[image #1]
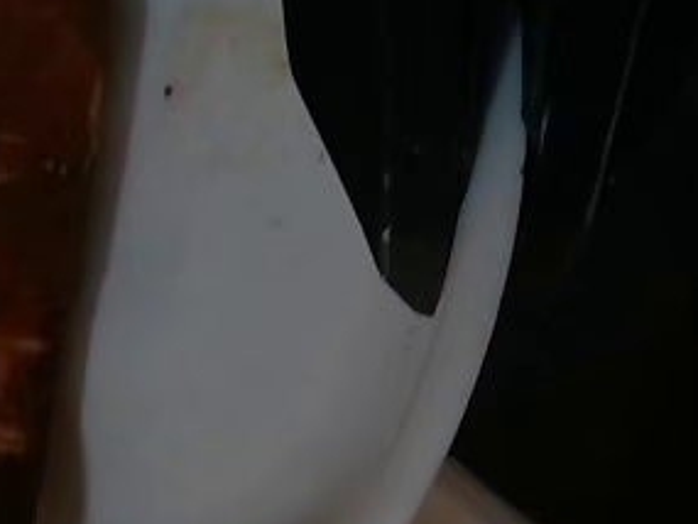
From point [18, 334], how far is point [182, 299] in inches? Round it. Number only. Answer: 1
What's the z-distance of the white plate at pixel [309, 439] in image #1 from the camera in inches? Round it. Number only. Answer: 5
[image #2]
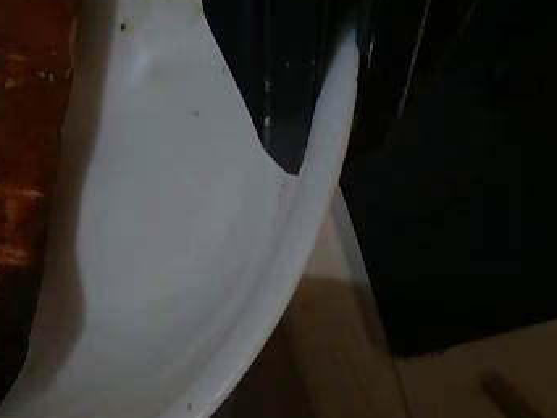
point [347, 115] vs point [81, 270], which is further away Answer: point [81, 270]
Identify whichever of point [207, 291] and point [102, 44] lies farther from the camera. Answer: point [102, 44]
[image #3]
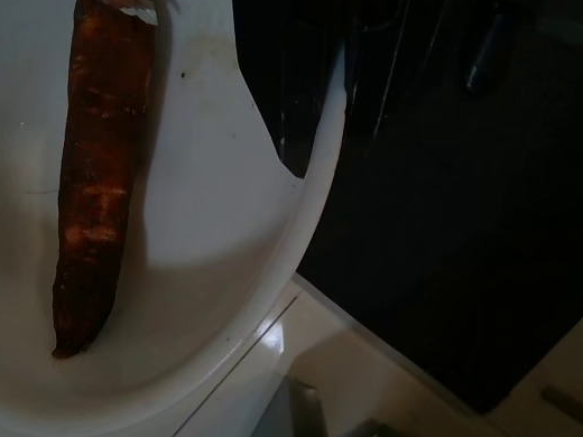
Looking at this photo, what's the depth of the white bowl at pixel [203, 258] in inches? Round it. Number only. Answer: 5
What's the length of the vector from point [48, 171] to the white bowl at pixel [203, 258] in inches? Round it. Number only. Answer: 3
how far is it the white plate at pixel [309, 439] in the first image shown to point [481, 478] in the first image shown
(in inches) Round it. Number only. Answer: 23
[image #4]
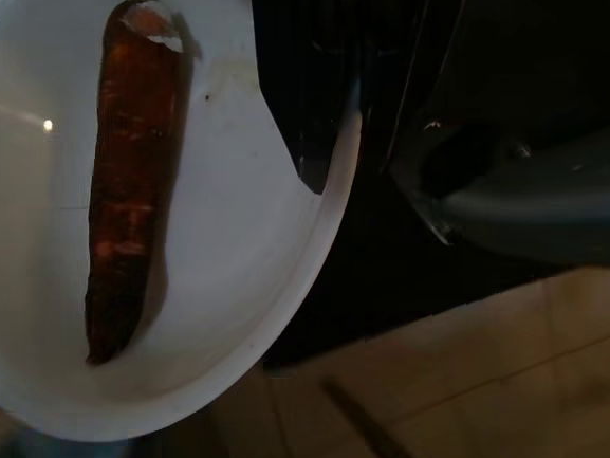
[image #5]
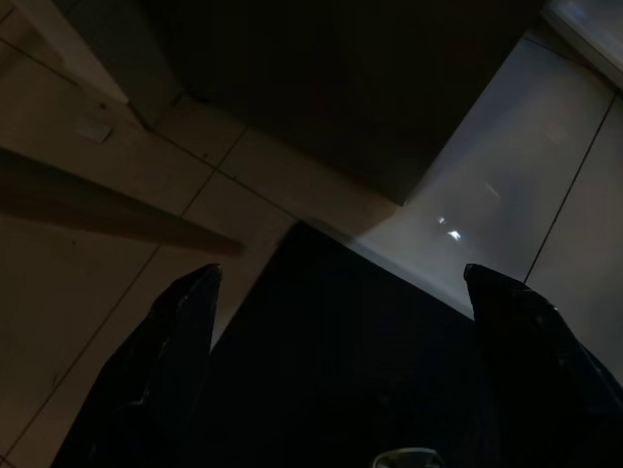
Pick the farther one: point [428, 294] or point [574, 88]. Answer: point [574, 88]
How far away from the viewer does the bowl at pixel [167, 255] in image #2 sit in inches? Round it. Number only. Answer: 5
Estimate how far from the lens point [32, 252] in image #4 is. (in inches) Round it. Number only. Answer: 6
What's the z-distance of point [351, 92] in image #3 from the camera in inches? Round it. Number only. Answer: 3
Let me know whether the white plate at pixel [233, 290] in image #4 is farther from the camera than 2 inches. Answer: yes
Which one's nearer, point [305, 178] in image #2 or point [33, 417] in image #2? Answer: point [305, 178] in image #2
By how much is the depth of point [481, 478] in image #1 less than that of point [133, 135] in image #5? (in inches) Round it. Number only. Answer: 5
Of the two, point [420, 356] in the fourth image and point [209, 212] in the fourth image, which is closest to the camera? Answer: point [209, 212] in the fourth image
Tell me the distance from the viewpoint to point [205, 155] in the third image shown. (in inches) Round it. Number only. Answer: 5
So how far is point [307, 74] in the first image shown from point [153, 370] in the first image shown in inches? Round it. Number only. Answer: 3
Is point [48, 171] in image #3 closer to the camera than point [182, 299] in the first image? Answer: no
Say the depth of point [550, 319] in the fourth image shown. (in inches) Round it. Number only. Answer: 34
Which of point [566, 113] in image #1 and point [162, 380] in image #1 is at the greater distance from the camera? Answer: point [162, 380] in image #1
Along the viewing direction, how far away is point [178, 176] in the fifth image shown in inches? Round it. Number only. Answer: 30
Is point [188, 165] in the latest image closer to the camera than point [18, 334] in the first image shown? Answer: no
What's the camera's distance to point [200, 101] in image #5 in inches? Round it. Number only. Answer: 32
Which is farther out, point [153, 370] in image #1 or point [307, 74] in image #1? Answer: point [153, 370] in image #1
